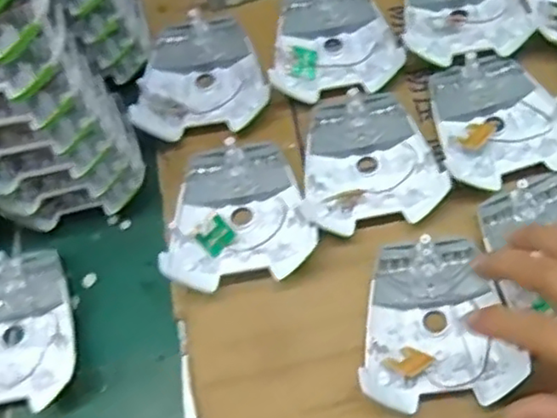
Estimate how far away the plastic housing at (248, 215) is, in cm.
45.7
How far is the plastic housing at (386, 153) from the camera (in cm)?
47.1
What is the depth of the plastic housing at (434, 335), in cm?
42.4
